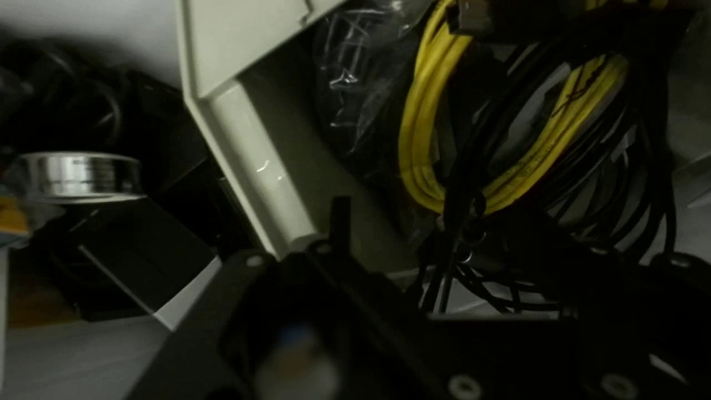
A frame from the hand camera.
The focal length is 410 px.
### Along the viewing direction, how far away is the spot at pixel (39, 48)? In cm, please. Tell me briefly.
The estimated depth of the spot at pixel (39, 48) from the camera is 22.6 cm.

